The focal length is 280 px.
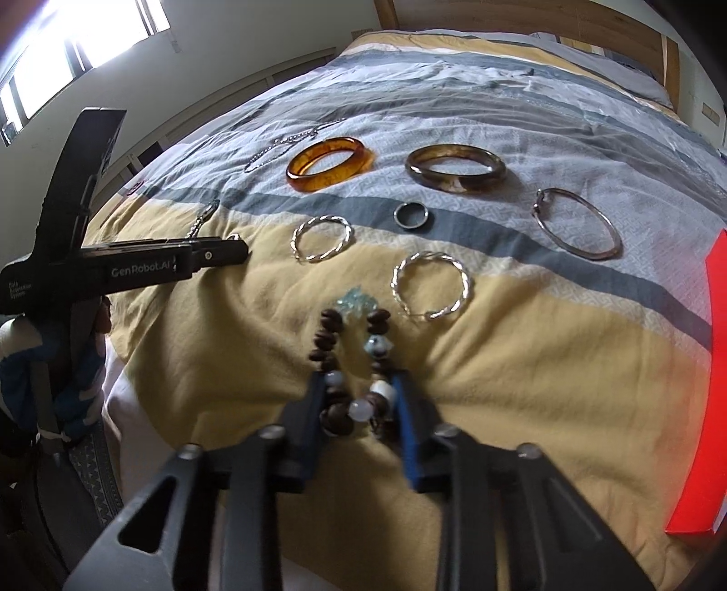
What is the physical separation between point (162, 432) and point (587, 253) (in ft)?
0.862

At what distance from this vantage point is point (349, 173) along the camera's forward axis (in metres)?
0.209

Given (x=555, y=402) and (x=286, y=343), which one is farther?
(x=286, y=343)

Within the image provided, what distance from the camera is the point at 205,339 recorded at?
13.4 cm

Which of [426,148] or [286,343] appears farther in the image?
[426,148]

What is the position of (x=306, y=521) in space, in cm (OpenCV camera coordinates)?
(-2.0, 7.9, 7.9)

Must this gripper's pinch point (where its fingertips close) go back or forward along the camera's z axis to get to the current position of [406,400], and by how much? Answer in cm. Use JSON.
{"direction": "back", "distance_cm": 3.9}

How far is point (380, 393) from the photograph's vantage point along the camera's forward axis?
0.099 metres

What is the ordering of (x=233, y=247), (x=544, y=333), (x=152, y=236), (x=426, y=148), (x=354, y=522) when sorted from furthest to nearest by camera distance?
1. (x=152, y=236)
2. (x=426, y=148)
3. (x=233, y=247)
4. (x=544, y=333)
5. (x=354, y=522)

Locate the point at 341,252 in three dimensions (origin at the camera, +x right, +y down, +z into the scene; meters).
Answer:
(-0.011, -0.030, 0.158)

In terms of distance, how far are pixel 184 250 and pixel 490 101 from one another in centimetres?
40.8

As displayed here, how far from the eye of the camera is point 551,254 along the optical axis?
125 millimetres

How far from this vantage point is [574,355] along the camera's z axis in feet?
0.302

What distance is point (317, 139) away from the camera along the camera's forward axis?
0.916 feet

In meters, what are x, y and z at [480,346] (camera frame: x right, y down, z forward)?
(0.049, 0.016, 0.105)

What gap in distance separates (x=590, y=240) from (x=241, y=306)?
0.694 ft

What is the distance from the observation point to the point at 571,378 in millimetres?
87

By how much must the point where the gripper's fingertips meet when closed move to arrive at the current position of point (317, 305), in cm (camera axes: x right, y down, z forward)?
(-2.2, -3.7, 0.7)

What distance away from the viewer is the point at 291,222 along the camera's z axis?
190 millimetres

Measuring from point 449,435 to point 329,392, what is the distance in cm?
4.9

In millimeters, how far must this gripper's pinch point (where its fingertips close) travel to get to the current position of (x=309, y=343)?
31

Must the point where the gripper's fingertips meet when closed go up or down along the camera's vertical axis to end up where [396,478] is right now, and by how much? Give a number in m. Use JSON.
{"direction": "down", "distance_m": 0.022}

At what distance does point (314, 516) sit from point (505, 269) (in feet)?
0.450

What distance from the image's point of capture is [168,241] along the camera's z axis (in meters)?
0.171

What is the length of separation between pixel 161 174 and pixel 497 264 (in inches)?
21.18

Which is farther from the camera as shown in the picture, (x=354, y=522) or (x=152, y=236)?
(x=152, y=236)

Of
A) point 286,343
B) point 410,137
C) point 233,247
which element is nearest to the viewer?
point 286,343
